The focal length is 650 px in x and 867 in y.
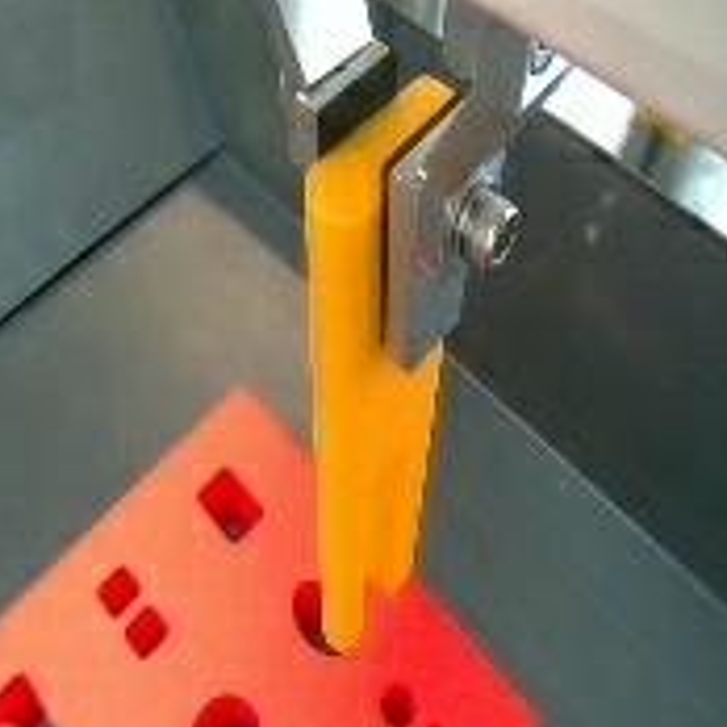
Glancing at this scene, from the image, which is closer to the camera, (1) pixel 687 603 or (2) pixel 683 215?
(2) pixel 683 215

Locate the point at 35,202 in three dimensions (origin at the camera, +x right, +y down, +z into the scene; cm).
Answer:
(-24.7, -9.1, 49.0)

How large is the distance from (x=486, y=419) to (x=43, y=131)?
363 mm

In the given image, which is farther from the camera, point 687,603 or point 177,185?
point 177,185

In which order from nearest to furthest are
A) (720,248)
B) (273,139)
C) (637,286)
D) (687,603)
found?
(720,248) → (637,286) → (687,603) → (273,139)

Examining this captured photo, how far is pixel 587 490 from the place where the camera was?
453 millimetres

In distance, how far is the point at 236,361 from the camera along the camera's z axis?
0.485m

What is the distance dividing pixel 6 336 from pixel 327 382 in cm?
41.9

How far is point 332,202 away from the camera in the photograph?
0.125 metres

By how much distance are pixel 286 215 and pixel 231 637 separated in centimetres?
30.4

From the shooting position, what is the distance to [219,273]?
524 millimetres

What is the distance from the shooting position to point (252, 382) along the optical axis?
477 millimetres

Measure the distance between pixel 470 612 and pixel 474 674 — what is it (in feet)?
0.225

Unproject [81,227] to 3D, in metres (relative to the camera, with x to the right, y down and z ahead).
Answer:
(-0.224, -0.081, 0.518)

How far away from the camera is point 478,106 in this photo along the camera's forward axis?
116mm

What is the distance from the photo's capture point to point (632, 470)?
0.431 m

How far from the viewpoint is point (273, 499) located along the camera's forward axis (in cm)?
37.7

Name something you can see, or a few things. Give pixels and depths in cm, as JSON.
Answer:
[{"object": "block", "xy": [223, 716], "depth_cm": 33.4}]
